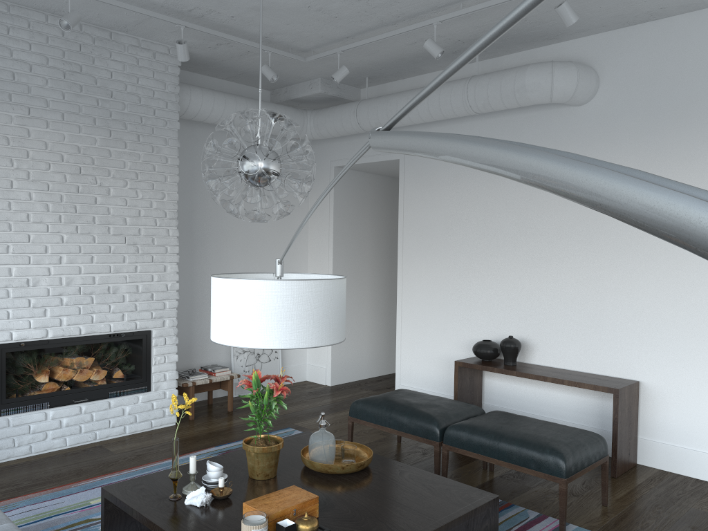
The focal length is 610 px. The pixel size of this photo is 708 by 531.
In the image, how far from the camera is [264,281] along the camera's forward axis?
176 cm

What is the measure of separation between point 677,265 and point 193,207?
13.9 feet

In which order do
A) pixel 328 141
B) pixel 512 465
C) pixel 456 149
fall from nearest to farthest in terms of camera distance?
pixel 456 149
pixel 512 465
pixel 328 141

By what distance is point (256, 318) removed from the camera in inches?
69.5

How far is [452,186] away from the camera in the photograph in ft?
18.6

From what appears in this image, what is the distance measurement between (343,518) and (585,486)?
7.16 feet

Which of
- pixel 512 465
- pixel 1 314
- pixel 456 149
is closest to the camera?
pixel 456 149

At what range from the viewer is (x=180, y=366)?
5.95m

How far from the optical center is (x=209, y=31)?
4.58 metres

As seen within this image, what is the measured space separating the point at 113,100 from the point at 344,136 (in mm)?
2565

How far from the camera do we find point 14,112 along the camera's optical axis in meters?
4.30

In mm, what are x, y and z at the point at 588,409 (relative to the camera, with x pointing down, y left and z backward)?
(1125, -1826, -4783)

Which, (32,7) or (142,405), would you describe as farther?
(142,405)

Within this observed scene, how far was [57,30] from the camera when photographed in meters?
4.48

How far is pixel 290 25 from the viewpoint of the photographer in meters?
4.62

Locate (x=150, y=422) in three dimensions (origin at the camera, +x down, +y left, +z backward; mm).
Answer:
(1310, 1696, -5108)

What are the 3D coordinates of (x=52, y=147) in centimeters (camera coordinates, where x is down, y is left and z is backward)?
(-86, 221, -448)

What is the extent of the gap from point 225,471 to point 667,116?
378 cm

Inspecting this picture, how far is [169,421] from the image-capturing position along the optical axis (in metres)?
5.23

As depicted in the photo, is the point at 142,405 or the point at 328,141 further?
the point at 328,141

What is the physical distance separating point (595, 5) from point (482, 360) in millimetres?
2818

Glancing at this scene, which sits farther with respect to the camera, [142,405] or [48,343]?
[142,405]

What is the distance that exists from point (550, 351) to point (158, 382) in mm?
3264
